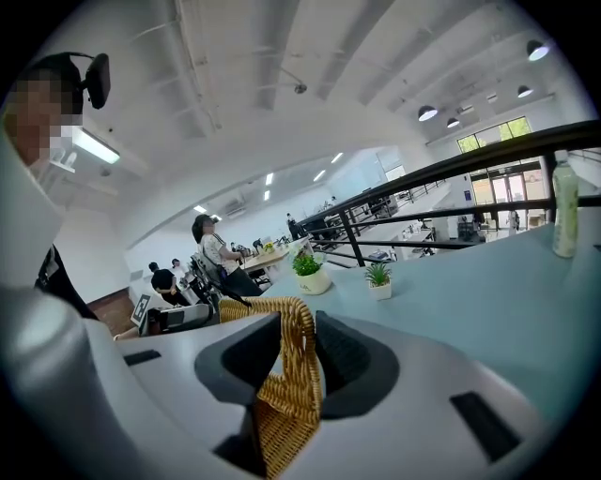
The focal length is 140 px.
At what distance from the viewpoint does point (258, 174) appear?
242.9cm

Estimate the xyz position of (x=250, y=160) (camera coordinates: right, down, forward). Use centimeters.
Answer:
(-92.3, -152.9, 235.0)

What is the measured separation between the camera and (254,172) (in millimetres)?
2383

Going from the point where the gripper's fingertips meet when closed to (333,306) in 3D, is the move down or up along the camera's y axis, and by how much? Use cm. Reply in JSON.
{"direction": "down", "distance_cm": 12.7}

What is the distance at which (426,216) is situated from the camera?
0.604m

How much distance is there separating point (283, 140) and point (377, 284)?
314.9 cm

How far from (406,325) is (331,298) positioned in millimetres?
234

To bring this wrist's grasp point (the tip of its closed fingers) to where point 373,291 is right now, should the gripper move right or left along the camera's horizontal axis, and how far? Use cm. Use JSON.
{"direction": "right", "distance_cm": 18.4}

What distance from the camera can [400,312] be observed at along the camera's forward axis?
24.3 centimetres

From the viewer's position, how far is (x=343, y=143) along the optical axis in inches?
114.56

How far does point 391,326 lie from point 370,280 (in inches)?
4.84

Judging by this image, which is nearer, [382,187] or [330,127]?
[382,187]

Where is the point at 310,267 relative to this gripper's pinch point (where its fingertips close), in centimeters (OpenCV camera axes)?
(4.3, 3.2, 36.5)

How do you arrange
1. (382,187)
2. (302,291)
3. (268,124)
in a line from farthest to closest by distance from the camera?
(268,124) > (382,187) > (302,291)

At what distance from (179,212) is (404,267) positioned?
3048 millimetres

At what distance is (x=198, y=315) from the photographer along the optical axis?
6.18 inches

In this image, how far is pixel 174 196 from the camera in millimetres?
2004

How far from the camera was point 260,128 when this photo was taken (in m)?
2.364

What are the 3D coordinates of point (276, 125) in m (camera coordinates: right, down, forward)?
(-0.486, -2.470, 2.451)

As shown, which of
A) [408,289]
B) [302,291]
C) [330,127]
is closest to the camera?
[408,289]

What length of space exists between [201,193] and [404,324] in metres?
2.923

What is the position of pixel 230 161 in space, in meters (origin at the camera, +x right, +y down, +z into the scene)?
(-1.273, -1.491, 2.248)

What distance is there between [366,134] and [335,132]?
3.456ft

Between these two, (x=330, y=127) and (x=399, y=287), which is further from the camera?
(x=330, y=127)

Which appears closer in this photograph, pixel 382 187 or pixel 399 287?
pixel 399 287

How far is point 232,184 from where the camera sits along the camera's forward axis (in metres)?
2.282

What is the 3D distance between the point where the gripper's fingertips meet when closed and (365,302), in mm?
300
